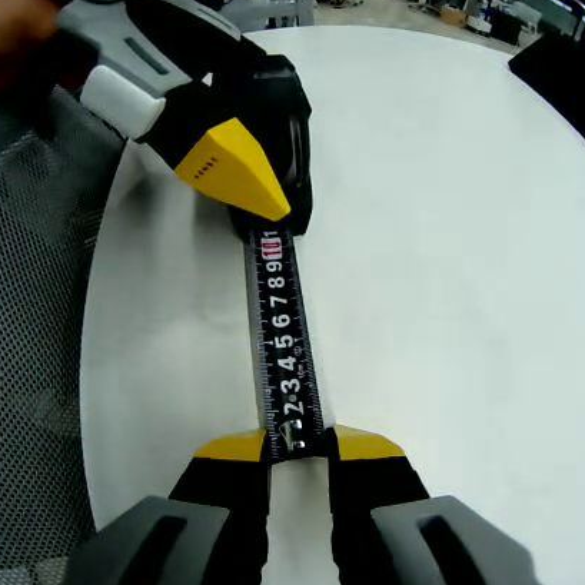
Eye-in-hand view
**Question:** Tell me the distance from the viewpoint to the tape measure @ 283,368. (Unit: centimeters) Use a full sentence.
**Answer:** The tape measure @ 283,368 is at a depth of 12.8cm.

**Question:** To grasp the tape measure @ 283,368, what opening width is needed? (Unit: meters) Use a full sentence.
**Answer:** The tape measure @ 283,368 is approximately 0.025m in width.

